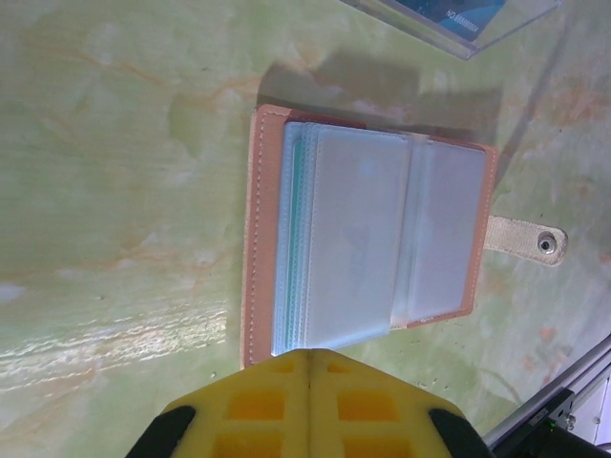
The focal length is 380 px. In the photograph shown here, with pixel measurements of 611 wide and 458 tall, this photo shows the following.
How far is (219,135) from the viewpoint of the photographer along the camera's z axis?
0.430 ft

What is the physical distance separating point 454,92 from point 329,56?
3.70 inches

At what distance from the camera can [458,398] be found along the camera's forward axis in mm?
287

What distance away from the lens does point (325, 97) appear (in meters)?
0.16

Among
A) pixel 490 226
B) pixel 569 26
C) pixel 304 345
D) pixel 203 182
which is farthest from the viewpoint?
pixel 569 26

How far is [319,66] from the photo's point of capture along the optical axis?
0.15m

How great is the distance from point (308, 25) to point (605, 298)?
577 mm

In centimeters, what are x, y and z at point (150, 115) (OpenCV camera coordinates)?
(-4.8, -3.5, 11.6)

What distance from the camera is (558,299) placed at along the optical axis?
387 millimetres

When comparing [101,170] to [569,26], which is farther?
[569,26]

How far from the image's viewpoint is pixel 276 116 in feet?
0.45

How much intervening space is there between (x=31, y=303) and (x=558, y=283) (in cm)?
43.3

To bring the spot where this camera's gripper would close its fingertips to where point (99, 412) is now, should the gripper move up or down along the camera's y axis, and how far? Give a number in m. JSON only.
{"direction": "down", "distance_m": 0.031}

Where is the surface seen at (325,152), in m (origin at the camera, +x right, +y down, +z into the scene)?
(0.007, -0.029, 0.144)

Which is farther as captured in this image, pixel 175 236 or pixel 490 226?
pixel 490 226

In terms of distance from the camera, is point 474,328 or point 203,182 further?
point 474,328

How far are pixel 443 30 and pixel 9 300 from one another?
207mm

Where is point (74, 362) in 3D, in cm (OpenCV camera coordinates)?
(-7.2, 4.2, 11.6)

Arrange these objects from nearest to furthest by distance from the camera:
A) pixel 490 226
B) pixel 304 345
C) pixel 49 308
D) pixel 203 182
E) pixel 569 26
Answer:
1. pixel 49 308
2. pixel 203 182
3. pixel 304 345
4. pixel 490 226
5. pixel 569 26

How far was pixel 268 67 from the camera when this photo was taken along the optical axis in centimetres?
13.8

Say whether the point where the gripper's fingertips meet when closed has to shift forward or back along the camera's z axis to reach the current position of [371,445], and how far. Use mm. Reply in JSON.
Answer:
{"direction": "back", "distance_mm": 36}

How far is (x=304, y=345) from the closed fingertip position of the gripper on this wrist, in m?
0.06

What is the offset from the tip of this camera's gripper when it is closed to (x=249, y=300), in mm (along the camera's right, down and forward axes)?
(-23, -2, 50)

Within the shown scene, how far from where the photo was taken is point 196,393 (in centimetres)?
7.0

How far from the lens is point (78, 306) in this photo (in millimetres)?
114

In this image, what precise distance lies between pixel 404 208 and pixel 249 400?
0.13 m

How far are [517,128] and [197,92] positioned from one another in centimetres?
23.5
